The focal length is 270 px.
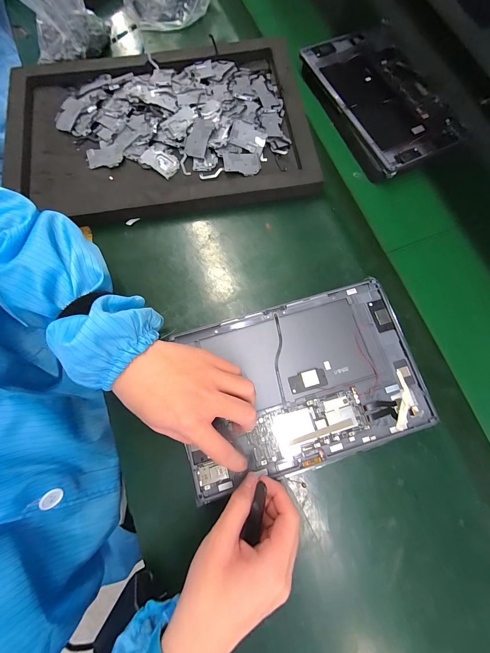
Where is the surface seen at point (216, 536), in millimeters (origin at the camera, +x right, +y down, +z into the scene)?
(-23, 170, 229)

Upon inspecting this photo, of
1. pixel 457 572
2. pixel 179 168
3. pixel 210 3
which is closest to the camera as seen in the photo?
pixel 457 572

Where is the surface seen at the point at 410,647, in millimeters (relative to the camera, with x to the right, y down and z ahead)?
(159, 304, 267)

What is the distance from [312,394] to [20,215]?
1.072 ft

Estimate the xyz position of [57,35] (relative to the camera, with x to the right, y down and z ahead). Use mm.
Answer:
(-284, -443, 389)

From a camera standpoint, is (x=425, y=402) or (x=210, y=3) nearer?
(x=425, y=402)

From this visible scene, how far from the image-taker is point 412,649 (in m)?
0.27

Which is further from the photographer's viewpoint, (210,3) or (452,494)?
(210,3)

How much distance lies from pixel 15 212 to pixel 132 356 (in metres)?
0.17

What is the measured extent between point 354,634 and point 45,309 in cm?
41.5

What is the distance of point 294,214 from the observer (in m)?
0.36

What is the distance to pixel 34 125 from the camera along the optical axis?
0.38 metres

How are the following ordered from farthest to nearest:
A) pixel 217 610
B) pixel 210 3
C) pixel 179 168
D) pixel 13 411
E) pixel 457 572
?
pixel 210 3 > pixel 179 168 > pixel 457 572 > pixel 13 411 > pixel 217 610

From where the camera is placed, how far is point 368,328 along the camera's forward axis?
30.1 cm

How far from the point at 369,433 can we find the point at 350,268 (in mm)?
197

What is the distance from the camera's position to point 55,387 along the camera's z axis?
0.34 meters

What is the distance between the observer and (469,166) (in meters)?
0.44

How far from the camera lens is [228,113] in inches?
14.29

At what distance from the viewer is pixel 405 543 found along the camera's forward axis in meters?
0.28

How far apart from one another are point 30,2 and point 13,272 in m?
0.43

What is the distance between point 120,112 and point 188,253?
238mm

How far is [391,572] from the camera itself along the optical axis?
27.9 cm

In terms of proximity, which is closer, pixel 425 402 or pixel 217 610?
pixel 217 610
